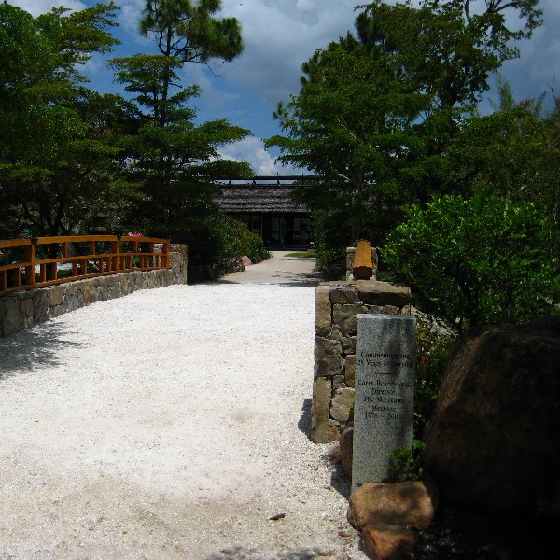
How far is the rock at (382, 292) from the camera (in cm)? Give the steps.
Edge pixels: (355, 291), (410, 296)
Actual size: about 38.8 cm
Size in the image = sqrt((410 - 355)^2 + (296 - 291)^2) = 55 px
Focal length: about 640 px
Depth = focal length * actual size / size in the image = 640 * 38.8 / 55 = 451.5 cm
